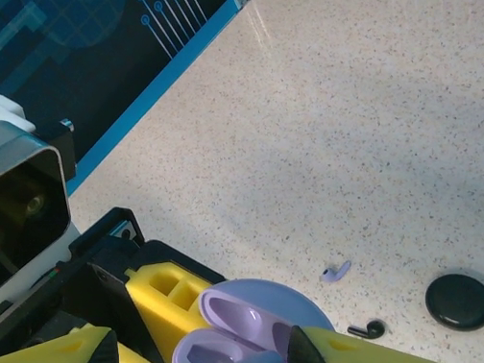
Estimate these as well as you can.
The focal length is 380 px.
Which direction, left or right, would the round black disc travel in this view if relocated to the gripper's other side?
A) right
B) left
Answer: B
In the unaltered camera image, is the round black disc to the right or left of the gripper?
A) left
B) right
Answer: B
